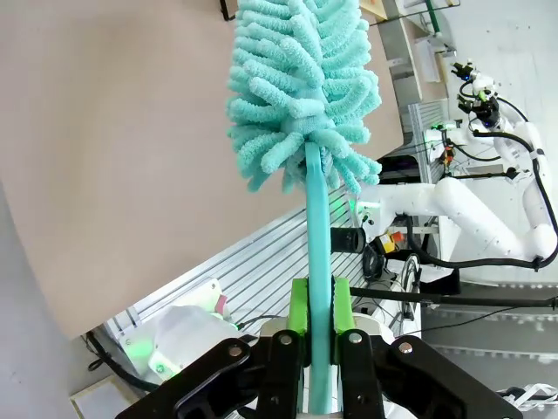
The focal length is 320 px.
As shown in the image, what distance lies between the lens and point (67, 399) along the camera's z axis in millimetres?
896

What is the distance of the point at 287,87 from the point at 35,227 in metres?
0.320

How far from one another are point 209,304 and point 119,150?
0.371 meters

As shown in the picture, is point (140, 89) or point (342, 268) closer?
point (140, 89)

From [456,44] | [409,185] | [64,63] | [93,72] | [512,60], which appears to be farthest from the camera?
[456,44]

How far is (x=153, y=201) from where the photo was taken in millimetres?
400

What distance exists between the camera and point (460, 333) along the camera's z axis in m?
2.747

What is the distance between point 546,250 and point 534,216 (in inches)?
5.63

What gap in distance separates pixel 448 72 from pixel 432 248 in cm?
142.6

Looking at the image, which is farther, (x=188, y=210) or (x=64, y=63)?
(x=188, y=210)

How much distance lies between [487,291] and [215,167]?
3.928 meters

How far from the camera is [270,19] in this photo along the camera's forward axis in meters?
0.139

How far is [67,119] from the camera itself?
30.6 centimetres

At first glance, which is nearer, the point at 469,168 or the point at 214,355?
the point at 214,355

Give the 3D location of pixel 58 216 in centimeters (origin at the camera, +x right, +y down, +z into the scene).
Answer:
(-25.4, 0.3, 30.2)

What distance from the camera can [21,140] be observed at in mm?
263

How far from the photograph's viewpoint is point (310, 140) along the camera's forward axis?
14.0 cm

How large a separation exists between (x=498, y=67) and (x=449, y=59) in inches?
31.80

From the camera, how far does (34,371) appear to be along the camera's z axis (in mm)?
818

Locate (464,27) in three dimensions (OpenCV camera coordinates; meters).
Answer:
(1.924, -1.946, 2.488)

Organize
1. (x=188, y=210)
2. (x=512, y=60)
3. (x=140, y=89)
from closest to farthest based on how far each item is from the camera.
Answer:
(x=140, y=89) → (x=188, y=210) → (x=512, y=60)

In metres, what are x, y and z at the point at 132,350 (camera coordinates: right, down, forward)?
(-0.260, 0.241, 0.484)

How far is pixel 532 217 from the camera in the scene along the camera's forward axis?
77.0cm
